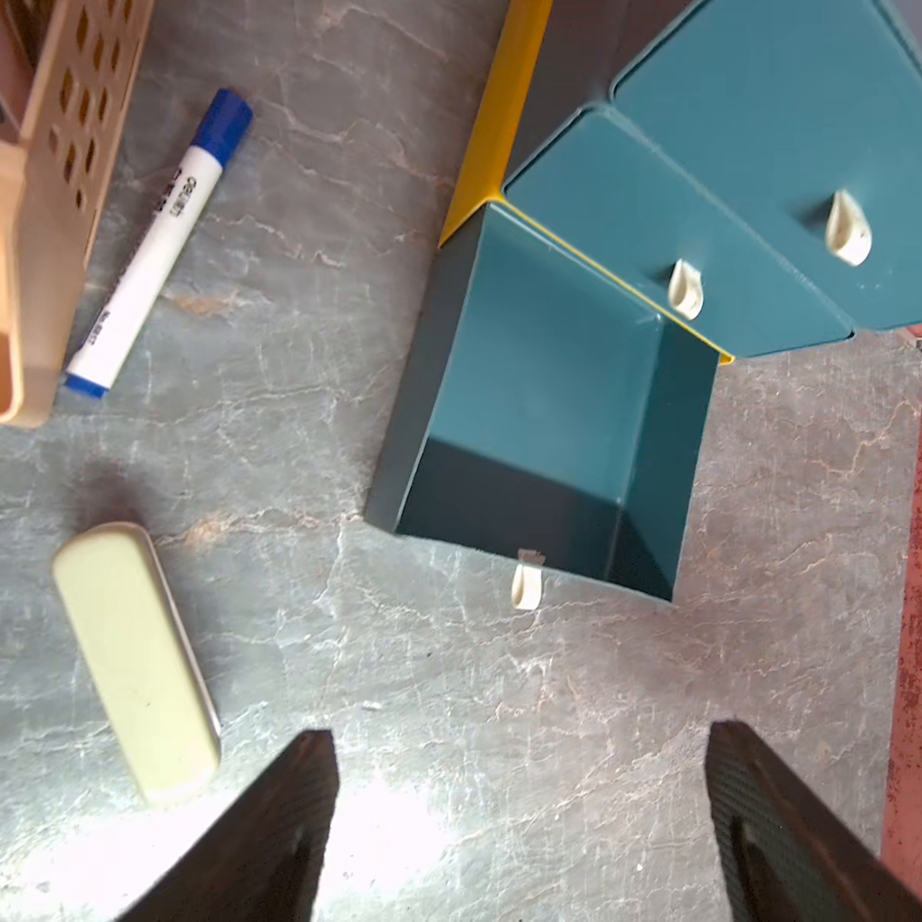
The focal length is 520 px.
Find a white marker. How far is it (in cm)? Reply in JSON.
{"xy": [101, 356], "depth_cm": 21.3}
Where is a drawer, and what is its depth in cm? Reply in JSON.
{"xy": [602, 190], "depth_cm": 22.0}
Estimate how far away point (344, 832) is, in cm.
27.4
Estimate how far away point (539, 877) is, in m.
0.337
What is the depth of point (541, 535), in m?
0.343
